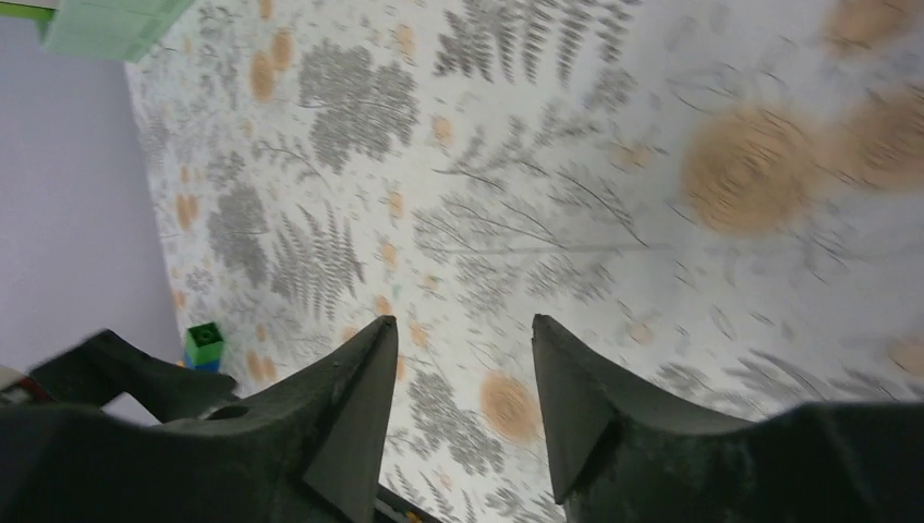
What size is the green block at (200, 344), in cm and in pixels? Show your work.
True size ≈ 4.4 cm
Opposite edges: (185, 348), (222, 339)
Size in pixels = √((222 - 185)² + (348 - 339)²) = 38 px
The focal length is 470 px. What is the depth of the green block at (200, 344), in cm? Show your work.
Distance from the camera = focal length · true size / size in pixels = 470 · 4.4 / 38 = 54.4 cm
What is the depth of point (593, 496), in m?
0.084
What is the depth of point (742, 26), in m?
0.160
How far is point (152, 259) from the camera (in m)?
0.732
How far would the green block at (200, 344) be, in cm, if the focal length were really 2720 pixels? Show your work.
Distance from the camera = focal length · true size / size in pixels = 2720 · 4.4 / 38 = 314.9 cm
